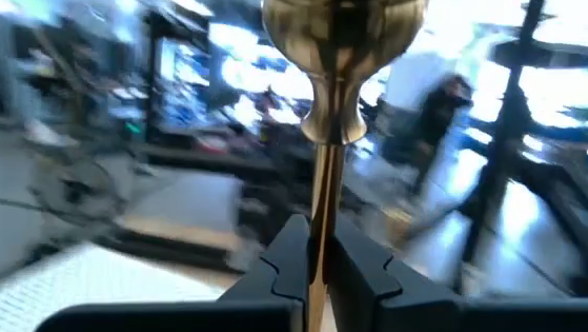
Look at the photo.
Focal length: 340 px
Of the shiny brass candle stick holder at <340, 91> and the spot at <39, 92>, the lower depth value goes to the shiny brass candle stick holder at <340, 91>.
